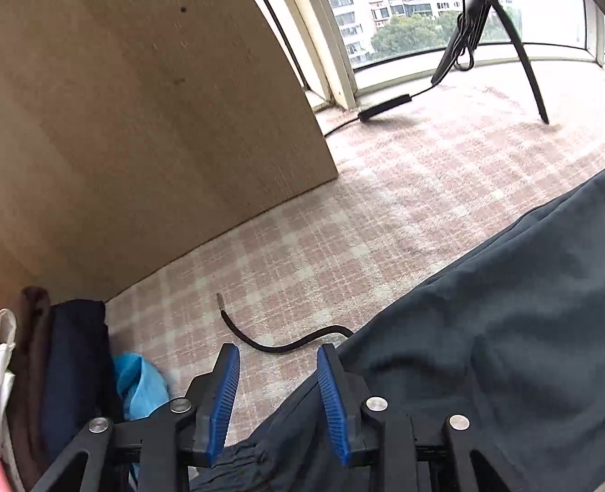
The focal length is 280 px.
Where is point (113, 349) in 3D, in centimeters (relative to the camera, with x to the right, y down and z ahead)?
(-21.4, 11.3, 24.7)

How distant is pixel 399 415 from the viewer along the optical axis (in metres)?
0.065

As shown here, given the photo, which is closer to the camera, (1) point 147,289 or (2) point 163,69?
(2) point 163,69

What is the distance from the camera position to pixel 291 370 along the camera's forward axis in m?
0.187

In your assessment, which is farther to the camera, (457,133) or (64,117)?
(457,133)

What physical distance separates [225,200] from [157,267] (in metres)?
0.121

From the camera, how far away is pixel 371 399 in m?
0.073

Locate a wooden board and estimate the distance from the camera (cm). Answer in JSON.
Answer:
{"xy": [100, 129], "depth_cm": 18.5}

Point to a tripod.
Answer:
(516, 43)

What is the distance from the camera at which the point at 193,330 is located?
22.9 cm

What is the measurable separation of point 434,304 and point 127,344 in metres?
0.292

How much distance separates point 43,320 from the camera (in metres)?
0.165

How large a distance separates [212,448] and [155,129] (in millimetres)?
238

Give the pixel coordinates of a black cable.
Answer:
(281, 349)

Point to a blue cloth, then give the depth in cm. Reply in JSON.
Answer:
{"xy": [141, 384], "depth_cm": 17.9}

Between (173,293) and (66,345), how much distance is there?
0.408 feet

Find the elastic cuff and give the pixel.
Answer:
(237, 484)

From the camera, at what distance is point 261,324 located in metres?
0.214

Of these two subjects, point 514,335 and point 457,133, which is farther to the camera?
point 457,133

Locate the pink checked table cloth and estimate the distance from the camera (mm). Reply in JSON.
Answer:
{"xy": [373, 206], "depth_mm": 242}

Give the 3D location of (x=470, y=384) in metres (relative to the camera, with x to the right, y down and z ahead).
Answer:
(0.105, 0.079, 0.132)

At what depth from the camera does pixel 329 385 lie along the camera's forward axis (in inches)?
3.45

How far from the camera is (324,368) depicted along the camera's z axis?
3.80 inches
